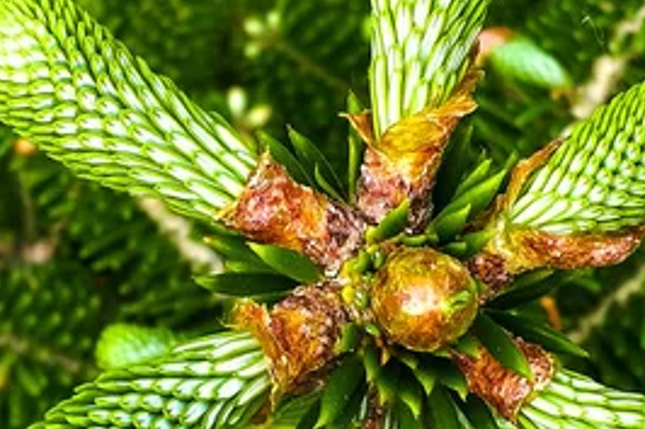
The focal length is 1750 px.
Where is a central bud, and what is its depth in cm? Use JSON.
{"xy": [423, 299], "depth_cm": 18.6}
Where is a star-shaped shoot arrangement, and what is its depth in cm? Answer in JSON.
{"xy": [377, 313], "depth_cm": 19.1}
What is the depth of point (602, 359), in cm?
27.4
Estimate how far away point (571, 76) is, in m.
0.262
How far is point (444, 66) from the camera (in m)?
0.200
